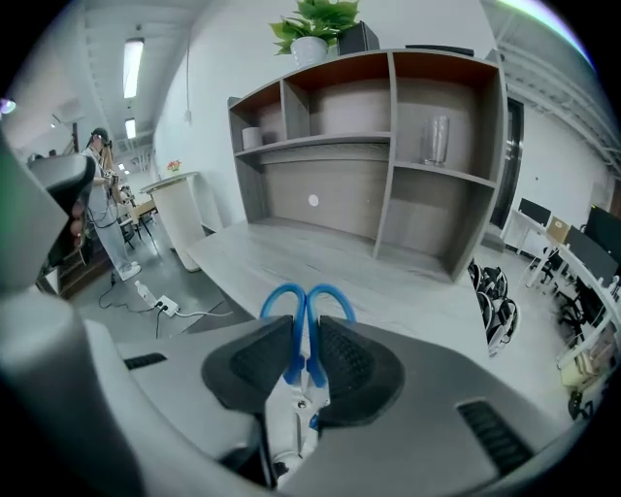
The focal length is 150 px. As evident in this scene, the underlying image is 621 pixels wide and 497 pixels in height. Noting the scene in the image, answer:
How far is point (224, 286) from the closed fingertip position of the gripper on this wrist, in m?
0.327

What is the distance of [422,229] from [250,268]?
1.834ft

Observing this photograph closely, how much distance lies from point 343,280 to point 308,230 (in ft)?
1.001

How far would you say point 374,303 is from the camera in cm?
28.9

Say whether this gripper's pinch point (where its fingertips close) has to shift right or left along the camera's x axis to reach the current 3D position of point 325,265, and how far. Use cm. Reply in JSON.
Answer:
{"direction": "right", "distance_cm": 5.5}

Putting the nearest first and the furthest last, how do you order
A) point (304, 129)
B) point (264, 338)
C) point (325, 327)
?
point (264, 338) → point (325, 327) → point (304, 129)

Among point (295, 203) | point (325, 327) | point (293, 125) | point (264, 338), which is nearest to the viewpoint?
point (264, 338)

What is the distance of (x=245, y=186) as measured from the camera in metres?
0.639

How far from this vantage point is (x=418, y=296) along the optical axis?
0.287 metres

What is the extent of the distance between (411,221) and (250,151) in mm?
641

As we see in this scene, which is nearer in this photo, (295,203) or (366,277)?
(366,277)

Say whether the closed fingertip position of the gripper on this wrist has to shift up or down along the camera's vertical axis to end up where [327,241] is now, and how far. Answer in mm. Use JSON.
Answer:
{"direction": "up", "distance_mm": 66}

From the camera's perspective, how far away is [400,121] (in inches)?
11.88

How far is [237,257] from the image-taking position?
0.460 meters

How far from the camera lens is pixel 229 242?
1.829 ft

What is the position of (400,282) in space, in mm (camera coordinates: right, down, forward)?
(234, 98, 331)

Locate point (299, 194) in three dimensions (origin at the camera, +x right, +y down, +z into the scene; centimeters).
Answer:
(-4.2, -22.4, 63.3)

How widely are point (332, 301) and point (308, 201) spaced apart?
45.2 cm

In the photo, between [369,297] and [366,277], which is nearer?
[369,297]

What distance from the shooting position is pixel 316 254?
45.7cm

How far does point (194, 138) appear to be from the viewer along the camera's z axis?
96.0 cm

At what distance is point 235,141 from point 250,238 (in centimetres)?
43.7

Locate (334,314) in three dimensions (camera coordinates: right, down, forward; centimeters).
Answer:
(5.1, 13.9, 27.4)

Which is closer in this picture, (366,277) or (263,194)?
(366,277)

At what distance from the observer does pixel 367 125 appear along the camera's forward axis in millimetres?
360

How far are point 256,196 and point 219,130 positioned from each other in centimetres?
61.3

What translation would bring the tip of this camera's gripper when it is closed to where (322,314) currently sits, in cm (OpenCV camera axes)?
(3.5, 8.7, 17.0)
